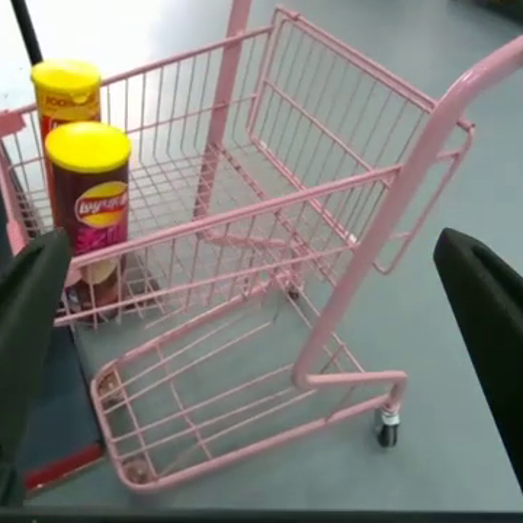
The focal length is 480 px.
the yellow lid near (87, 146) broader than 4 centimetres Yes
